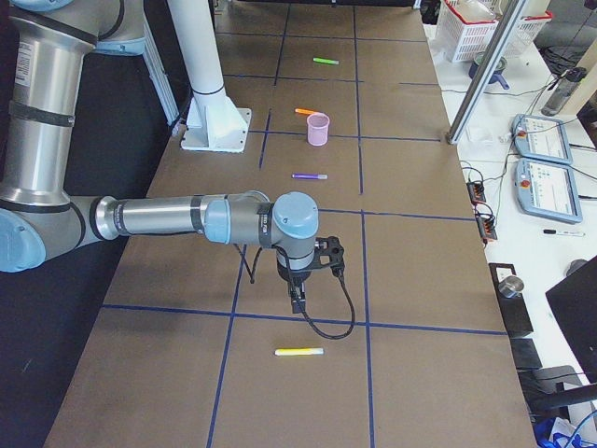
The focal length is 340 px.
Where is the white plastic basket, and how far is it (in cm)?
(465, 26), 179.8 cm
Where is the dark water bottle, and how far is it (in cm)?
(562, 89), 164.8 cm
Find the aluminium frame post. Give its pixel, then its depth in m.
(453, 136), 1.411 m
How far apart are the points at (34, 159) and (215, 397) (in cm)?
69.0
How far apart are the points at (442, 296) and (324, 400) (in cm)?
47.3
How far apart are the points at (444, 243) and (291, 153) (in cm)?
67.1
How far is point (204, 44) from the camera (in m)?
1.13
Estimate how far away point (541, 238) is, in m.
1.30
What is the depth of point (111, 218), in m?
0.71
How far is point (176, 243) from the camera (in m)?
1.17
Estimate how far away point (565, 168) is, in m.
1.46
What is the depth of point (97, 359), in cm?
95.3
